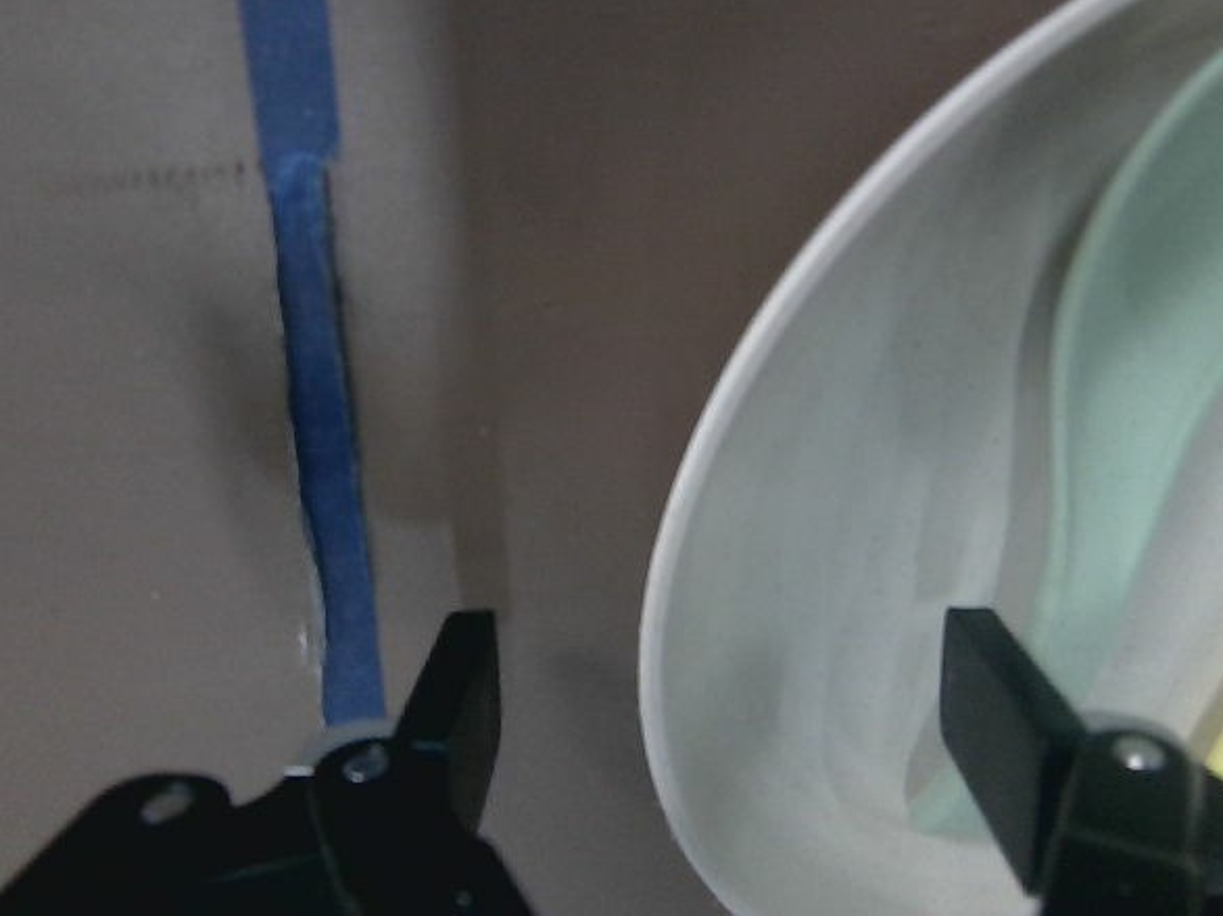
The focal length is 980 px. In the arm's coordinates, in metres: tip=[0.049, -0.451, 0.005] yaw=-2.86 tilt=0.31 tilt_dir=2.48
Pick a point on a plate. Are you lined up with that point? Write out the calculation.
Plate: at (844, 604)
Spot straight below the gripper: (712, 624)
Error right in the picture ≈ 0.024 m
Error up in the picture ≈ -0.001 m
Picture right, in the arm's axes = (cos(yaw), sin(yaw)) = (cos(-2.86), sin(-2.86)) = (-0.961, -0.278)
Picture up, in the arm's axes = (-sin(yaw), cos(yaw)) = (0.278, -0.961)
Move = error right * picture right + error up * picture up = 0.024 * (-0.961, -0.278) + (-0.001) * (0.278, -0.961) = (-0.023, -0.006) m
Target = tip + move = (0.049, -0.451) + (-0.023, -0.006) = (0.026, -0.457) m
Length of the move = sqrt((-0.023)^2 + (-0.006)^2) = 0.024 m
Lined up (within 0.02 m)? 0.024 >= 0.02, so no
